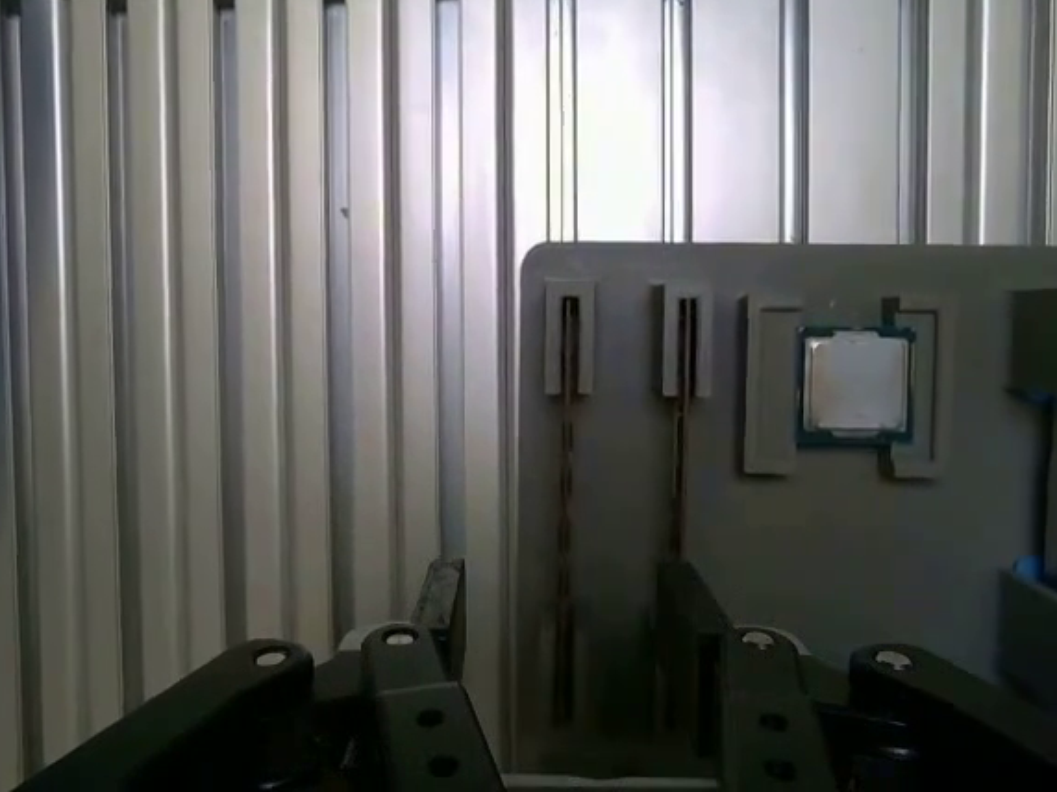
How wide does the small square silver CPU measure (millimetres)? Roughly 33 mm.
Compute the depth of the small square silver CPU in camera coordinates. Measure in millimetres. Roughly 227 mm.
